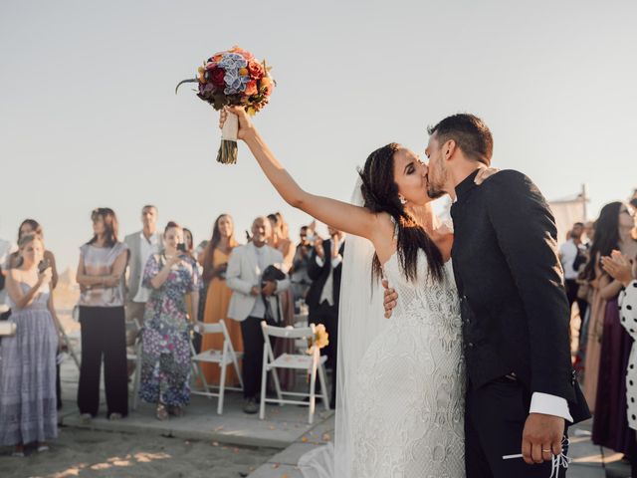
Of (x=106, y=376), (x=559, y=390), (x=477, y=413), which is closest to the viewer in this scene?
(x=559, y=390)

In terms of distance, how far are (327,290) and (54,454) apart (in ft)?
12.2

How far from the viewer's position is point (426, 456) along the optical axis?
2.49 metres

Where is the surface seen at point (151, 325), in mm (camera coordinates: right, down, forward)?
(-1987, 1026, 6723)

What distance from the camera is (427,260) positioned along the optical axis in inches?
109

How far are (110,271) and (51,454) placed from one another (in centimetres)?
196

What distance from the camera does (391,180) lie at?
9.82 feet

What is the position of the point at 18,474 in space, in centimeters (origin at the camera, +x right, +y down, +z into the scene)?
(-262, 205, 492)

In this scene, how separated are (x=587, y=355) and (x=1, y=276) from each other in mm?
6697

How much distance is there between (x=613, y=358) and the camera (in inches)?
200

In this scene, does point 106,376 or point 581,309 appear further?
point 581,309

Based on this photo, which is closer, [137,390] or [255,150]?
[255,150]

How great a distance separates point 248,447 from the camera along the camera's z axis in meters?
5.80

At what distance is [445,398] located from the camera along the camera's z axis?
2514 mm

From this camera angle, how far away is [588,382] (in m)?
6.17

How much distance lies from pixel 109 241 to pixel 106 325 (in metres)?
0.97

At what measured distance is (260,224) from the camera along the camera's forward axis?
298 inches

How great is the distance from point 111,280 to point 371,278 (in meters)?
4.04

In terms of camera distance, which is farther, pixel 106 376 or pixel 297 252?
pixel 297 252

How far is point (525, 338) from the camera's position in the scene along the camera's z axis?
1954 millimetres

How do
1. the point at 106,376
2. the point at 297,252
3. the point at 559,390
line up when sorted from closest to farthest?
the point at 559,390 → the point at 106,376 → the point at 297,252

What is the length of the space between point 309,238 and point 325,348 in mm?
2672

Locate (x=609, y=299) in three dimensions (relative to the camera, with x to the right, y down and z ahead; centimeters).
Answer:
(269, 56, 522)
